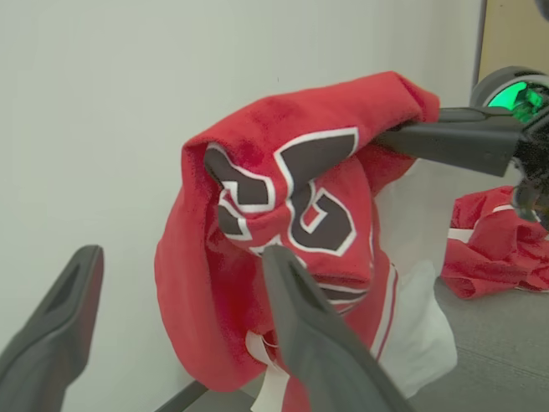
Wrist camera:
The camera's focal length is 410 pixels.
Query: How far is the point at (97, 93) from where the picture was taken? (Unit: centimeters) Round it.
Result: around 52 cm
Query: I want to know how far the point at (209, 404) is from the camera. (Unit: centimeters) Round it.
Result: around 82 cm
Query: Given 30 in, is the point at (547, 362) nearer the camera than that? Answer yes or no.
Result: yes
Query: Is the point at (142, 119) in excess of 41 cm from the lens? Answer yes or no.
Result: yes
